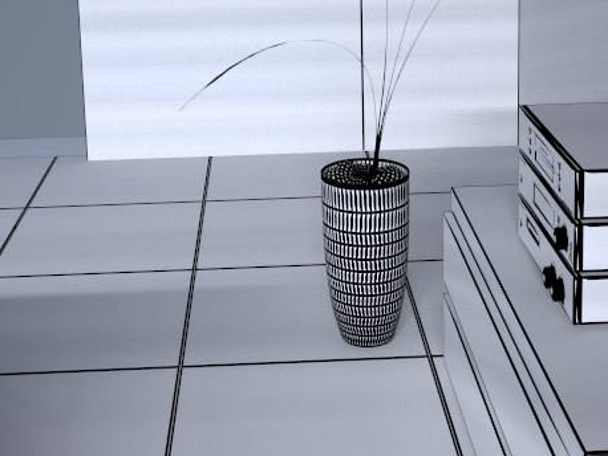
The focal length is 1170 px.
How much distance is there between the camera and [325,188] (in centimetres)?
285

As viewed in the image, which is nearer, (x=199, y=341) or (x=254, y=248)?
(x=199, y=341)

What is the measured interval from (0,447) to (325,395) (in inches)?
28.2

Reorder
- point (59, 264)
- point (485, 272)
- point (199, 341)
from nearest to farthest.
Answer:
point (485, 272)
point (199, 341)
point (59, 264)

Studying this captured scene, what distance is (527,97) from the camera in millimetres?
4355

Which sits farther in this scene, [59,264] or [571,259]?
[59,264]

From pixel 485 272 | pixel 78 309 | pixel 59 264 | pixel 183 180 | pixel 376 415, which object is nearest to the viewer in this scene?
pixel 485 272

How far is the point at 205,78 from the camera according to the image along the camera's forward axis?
4440 mm

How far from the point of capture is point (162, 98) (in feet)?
14.6

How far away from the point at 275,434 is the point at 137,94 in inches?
83.8

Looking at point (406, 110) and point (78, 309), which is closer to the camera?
point (78, 309)

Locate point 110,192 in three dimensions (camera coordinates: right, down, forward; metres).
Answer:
(-0.68, -0.12, 4.17)

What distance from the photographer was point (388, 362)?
2917mm

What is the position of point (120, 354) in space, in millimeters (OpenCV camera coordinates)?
(-454, 306, 2995)

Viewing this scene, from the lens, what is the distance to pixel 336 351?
298 cm

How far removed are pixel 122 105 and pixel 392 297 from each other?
74.9 inches

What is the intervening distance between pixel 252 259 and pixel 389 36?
50.0 inches

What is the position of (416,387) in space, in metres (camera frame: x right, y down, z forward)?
(0.26, 0.36, 2.80)

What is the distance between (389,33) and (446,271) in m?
1.89

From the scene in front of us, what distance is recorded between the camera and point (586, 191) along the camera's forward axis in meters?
1.93

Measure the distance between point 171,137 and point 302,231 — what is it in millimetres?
971

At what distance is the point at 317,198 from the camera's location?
405 centimetres

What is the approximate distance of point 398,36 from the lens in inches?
173
